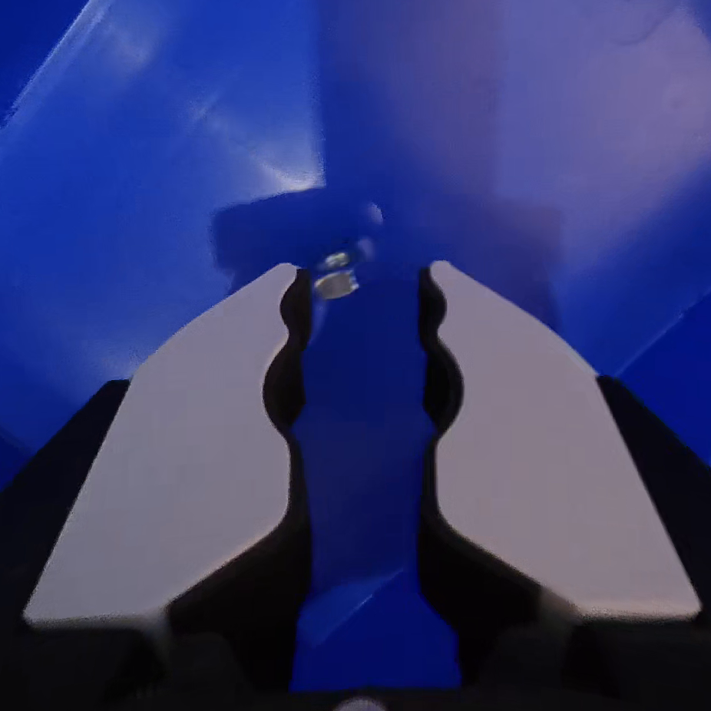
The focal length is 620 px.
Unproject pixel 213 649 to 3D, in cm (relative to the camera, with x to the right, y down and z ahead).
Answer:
(-1.3, 2.8, 6.3)

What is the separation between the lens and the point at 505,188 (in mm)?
172

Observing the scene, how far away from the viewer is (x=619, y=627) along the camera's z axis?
0.064 meters

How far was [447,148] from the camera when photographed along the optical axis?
16.8 centimetres

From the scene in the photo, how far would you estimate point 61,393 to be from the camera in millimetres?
199

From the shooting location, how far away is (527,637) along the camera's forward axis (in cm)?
6.3

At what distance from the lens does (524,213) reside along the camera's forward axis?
17.5 cm

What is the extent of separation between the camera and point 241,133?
16.7 cm

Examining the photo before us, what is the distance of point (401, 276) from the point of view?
0.182 meters

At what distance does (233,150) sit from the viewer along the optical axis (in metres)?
0.169
